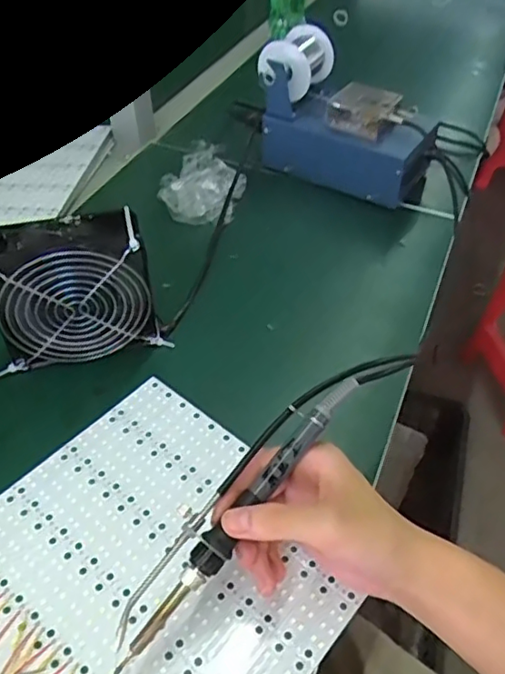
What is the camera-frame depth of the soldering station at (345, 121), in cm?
70.5
